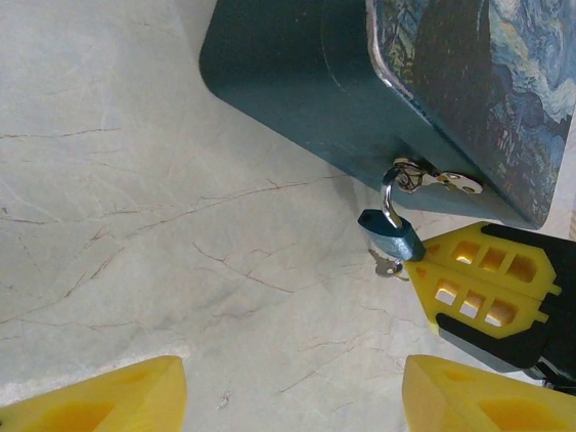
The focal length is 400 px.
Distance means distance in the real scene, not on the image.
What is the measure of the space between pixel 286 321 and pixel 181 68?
11.8 cm

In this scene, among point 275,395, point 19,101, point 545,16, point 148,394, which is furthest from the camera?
point 275,395

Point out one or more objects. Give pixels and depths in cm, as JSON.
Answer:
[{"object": "silver hasp", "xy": [435, 178], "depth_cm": 15.3}, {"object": "pale marbled tabletop", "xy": [124, 182], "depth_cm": 12.9}, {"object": "small teal-bodied metal padlock", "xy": [391, 236], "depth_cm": 16.6}, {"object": "key", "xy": [384, 269], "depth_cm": 23.8}]

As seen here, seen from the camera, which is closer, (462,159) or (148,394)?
(148,394)

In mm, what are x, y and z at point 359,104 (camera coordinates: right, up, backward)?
(20, 31, -111)

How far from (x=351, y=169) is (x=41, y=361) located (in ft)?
0.47

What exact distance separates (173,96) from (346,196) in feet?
0.34

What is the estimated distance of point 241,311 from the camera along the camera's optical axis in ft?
0.56

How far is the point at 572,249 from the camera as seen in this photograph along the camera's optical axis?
148 millimetres

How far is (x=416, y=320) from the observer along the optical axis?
280mm

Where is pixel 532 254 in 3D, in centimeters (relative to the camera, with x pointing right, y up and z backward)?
(9.5, -1.5, -15.4)

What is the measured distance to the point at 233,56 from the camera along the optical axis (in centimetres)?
12.6

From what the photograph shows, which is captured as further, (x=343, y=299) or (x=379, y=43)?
(x=343, y=299)

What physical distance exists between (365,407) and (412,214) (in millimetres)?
126

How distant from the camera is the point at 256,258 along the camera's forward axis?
0.561ft

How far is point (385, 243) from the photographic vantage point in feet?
0.58

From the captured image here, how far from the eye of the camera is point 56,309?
11.9 centimetres

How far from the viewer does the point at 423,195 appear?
0.20 metres
